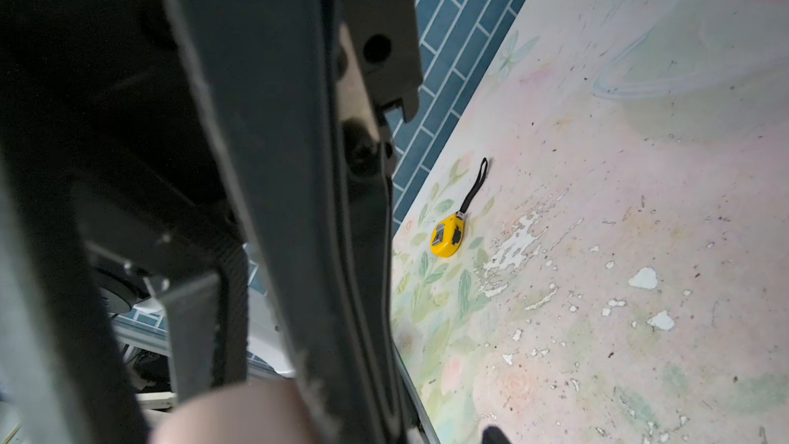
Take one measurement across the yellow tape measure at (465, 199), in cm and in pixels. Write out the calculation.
Physical span ≈ 16.5 cm
Endpoints: (437, 255), (486, 158)
Span in the image = √((486 − 437)² + (255 − 158)²) = 109 px
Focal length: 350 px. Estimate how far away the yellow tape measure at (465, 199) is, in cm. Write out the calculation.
Depth = focal length × physical span ÷ span in the image = 350 × 16.5 ÷ 109 = 53.0 cm
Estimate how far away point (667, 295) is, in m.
0.265
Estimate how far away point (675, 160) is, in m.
0.302
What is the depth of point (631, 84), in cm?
37.3
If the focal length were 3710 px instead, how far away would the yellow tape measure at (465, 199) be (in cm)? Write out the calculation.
Depth = focal length × physical span ÷ span in the image = 3710 × 16.5 ÷ 109 = 561.6 cm
